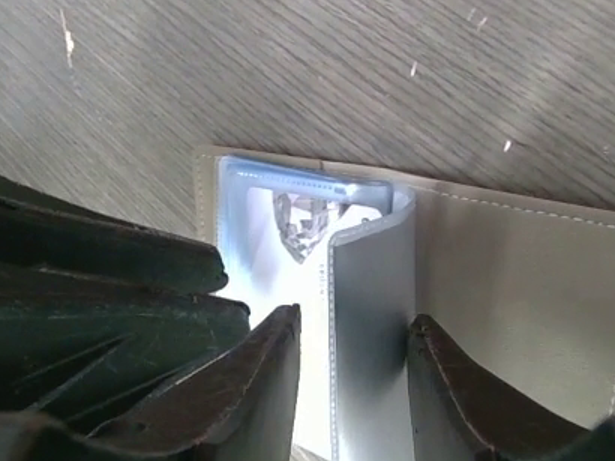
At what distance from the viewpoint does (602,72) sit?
0.133 m

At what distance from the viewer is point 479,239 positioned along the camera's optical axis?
0.524ft

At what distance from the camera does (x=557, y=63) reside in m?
0.139

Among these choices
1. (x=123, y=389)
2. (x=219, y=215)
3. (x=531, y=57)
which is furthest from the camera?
(x=219, y=215)

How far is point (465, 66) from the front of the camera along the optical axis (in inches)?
6.05

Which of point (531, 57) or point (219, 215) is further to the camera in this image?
point (219, 215)

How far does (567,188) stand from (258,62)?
108 millimetres

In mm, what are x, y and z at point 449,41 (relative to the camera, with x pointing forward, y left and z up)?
(155, -38, 50)

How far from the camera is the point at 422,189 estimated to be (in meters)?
0.167

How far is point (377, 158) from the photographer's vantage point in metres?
0.177

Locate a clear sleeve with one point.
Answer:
(371, 374)

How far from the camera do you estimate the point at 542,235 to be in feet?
0.489

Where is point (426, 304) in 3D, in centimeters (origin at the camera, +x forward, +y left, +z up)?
(17.5, -3.6, -2.2)

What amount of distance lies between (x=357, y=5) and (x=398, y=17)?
0.55 inches

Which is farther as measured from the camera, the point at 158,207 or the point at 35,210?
the point at 158,207

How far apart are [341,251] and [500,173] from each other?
5.2 cm

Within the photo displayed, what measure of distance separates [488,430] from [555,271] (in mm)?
89

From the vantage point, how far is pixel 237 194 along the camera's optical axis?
0.654 ft
